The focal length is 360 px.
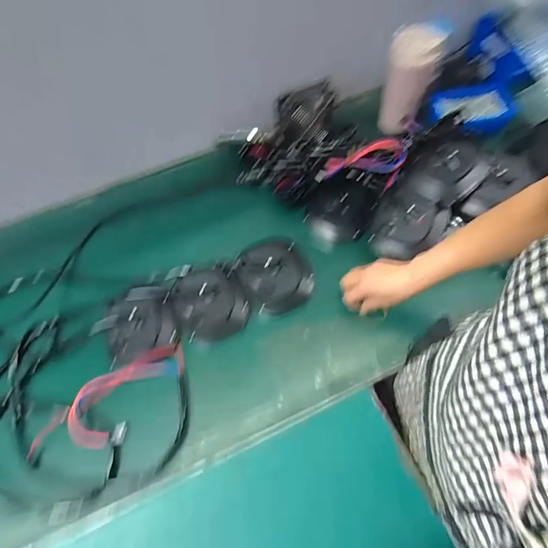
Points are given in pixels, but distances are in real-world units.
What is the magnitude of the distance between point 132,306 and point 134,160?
37.9 centimetres

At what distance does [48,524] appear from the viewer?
0.475 metres

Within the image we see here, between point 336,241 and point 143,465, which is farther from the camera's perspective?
point 336,241

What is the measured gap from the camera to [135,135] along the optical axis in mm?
727

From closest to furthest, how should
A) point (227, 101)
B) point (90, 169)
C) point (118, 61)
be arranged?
point (118, 61), point (227, 101), point (90, 169)

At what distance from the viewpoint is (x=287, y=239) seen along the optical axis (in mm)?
666

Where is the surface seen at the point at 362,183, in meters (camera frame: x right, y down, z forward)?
(0.160, -0.165, 0.648)

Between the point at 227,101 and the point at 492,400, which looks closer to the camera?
the point at 492,400

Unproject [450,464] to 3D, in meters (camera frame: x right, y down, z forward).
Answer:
(0.172, 0.185, 0.346)

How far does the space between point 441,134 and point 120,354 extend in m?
0.654

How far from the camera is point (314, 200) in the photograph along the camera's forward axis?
66.9cm

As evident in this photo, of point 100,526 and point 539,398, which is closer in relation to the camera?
point 539,398

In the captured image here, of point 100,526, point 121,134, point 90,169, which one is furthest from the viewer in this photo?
point 90,169

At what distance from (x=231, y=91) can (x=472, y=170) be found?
420 millimetres

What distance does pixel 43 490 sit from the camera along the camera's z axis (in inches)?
19.38

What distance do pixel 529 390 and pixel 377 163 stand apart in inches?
17.00

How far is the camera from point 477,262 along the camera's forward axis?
460mm

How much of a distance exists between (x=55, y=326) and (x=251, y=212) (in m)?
0.392

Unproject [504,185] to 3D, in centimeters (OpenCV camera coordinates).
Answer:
(40.5, -15.5, 62.5)

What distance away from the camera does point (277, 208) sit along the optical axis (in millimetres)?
680

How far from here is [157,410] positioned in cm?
54.0

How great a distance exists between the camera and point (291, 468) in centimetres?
52.0

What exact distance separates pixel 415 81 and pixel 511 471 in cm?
66.7
